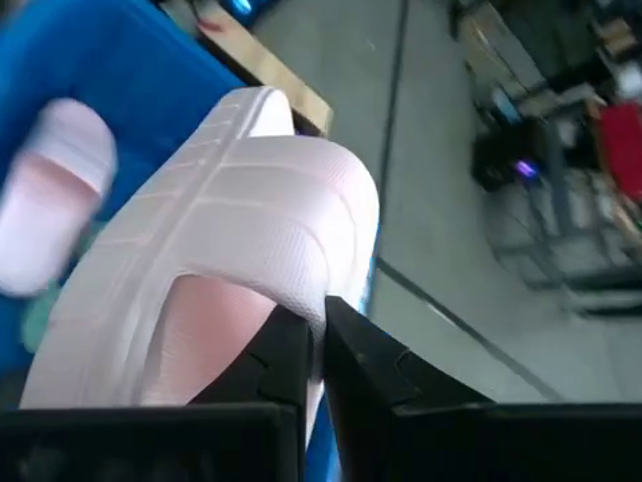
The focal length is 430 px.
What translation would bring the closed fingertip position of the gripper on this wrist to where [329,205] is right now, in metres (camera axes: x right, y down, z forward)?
(0.002, -0.027, 0.008)

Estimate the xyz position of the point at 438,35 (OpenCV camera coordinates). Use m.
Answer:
(1.054, -1.869, 4.060)

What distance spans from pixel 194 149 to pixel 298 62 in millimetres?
2520

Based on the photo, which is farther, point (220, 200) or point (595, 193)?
point (595, 193)

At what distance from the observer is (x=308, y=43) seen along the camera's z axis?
2.584 m

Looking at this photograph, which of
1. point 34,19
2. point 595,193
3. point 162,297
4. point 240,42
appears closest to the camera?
point 162,297

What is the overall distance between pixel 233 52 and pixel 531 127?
10.528 feet

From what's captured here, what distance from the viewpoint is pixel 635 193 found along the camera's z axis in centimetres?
300.4

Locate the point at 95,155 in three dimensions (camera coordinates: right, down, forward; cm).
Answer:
(-26.6, -10.0, 49.1)

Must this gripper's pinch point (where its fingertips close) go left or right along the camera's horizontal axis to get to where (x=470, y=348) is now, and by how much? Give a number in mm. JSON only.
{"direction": "right", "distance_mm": 917}

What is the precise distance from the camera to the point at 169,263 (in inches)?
4.00

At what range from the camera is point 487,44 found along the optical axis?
4.769 metres

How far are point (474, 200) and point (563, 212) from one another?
0.601m

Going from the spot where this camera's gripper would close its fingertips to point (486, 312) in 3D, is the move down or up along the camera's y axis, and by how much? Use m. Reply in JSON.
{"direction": "down", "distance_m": 0.468}

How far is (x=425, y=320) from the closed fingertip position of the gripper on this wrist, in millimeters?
2558

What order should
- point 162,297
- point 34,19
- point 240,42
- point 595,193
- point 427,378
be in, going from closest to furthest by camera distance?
1. point 427,378
2. point 162,297
3. point 34,19
4. point 240,42
5. point 595,193

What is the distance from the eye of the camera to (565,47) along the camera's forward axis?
467.9 centimetres

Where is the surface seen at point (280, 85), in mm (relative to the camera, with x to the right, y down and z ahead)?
(-84, -315, 878)

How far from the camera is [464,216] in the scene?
3.305 metres

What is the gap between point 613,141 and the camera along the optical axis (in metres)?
3.070

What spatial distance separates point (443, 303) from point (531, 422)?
9.239 feet

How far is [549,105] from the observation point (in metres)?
4.195

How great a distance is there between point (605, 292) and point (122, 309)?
4.435m

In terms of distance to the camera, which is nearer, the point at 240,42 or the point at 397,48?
the point at 240,42

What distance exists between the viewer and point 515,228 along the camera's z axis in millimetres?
3798

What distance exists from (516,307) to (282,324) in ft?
12.083

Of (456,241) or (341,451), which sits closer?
(341,451)
